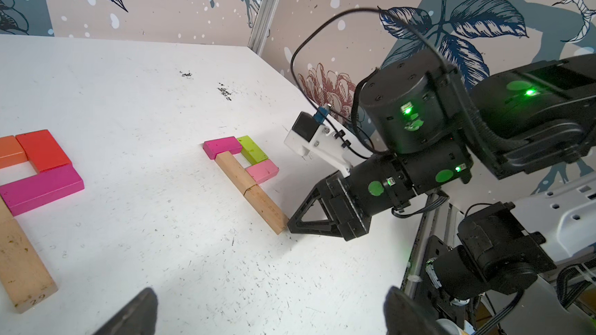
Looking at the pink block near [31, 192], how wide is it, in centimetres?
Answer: 3.1 centimetres
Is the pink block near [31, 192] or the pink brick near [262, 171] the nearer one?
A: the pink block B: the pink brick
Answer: A: the pink block
